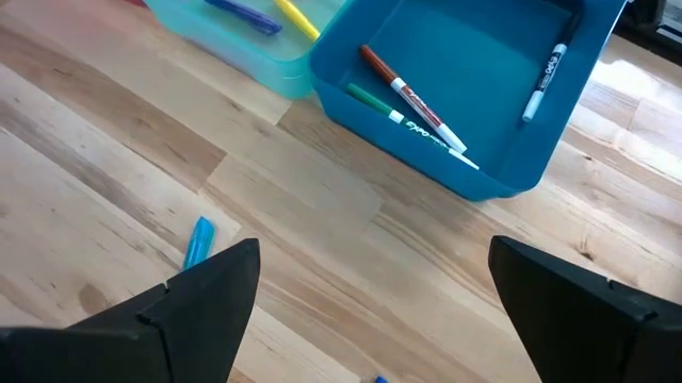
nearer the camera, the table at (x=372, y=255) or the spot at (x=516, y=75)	The table at (x=372, y=255)
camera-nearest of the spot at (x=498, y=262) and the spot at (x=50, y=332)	The spot at (x=50, y=332)
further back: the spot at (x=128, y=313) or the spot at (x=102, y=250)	The spot at (x=102, y=250)
